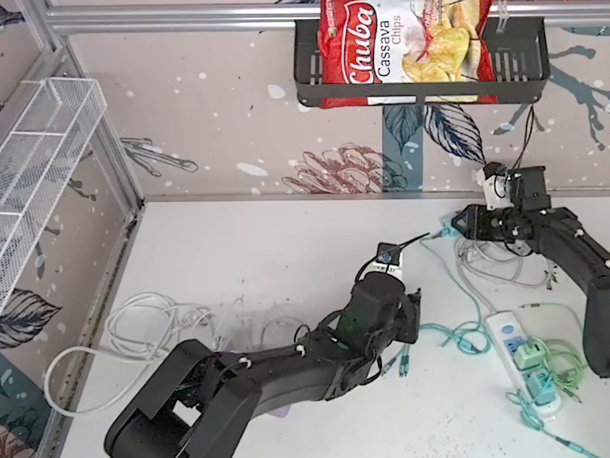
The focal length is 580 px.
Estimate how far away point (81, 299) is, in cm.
112.6
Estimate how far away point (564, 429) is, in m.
0.902
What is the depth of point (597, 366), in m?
0.741
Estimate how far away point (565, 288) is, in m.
1.095
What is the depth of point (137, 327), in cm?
103.7
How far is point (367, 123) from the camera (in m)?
1.171
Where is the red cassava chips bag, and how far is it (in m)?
(365, 36), 0.907 m
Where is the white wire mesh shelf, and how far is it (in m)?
(4, 202), 0.807 m
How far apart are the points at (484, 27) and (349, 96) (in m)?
0.245
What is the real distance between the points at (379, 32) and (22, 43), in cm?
58.7
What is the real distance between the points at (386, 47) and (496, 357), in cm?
54.8
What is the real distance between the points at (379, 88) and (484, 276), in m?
0.420
